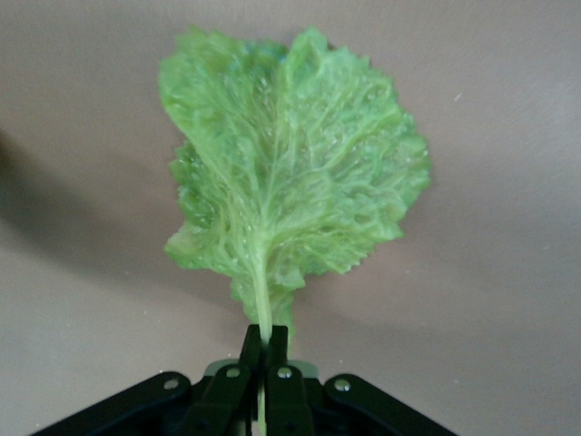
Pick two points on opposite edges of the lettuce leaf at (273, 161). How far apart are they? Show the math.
Physical span ≈ 12.0 cm
Opposite edges: (162, 63), (372, 249)
Apparent span = sqrt((372 - 162)^2 + (249 - 63)^2) = 281 px
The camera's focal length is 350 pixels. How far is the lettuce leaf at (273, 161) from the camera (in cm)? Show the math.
Depth = focal length * physical span / apparent span = 350 * 12.0 / 281 = 14.9 cm
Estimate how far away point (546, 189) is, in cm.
14.4
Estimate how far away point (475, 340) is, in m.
0.176
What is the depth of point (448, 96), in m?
0.137
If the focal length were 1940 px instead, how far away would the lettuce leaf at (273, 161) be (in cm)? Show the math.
Depth = focal length * physical span / apparent span = 1940 * 12.0 / 281 = 82.8 cm
